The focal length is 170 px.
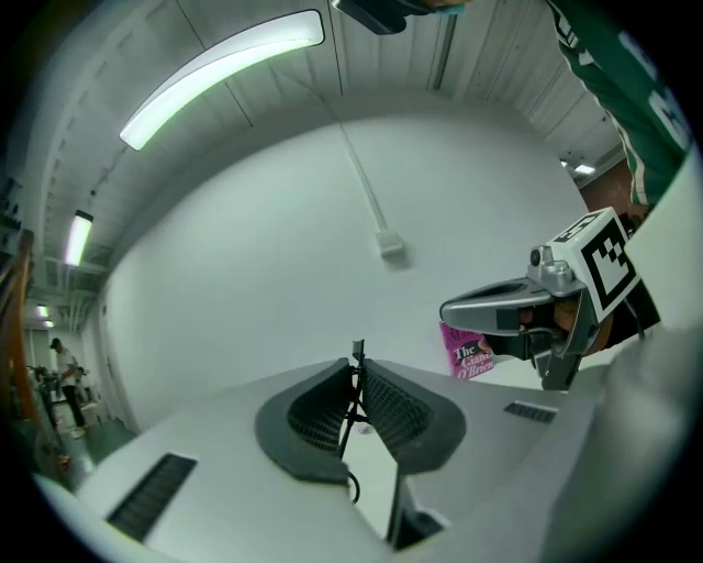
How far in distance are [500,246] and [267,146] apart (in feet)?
4.408

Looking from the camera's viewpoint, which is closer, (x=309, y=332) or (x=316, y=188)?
(x=309, y=332)

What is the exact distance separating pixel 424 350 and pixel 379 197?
2.081 ft

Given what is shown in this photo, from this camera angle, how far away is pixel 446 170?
0.648m

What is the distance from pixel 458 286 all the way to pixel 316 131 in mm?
1084

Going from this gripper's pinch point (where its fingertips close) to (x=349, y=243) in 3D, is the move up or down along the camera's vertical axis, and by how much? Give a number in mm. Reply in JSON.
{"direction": "up", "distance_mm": 198}

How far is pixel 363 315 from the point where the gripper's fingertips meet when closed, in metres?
0.490

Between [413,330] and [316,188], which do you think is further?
[316,188]

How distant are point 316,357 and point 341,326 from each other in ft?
0.512

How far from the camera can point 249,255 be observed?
0.671m

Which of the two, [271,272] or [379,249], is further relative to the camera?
[271,272]

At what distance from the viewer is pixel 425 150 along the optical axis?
673 mm

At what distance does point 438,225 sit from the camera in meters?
0.614

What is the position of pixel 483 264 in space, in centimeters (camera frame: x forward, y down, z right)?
(57.6, -6.7, 54.6)

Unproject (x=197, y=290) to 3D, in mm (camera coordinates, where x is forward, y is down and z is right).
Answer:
(681, 54, -810)

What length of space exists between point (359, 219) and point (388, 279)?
0.269m

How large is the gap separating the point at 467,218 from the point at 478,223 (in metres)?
0.058

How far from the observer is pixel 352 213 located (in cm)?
65.1

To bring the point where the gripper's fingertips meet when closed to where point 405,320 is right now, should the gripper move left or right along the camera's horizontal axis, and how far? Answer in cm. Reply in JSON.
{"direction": "right", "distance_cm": 18.9}

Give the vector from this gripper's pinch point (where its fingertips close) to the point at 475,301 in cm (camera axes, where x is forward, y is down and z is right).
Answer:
(3.1, -3.2, 11.4)

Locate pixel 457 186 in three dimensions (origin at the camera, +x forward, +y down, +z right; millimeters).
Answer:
(632, -439, 493)

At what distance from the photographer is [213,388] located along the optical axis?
604mm

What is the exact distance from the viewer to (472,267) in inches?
22.77

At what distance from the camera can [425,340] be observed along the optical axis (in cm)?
55.8

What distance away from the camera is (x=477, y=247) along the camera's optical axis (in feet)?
1.927
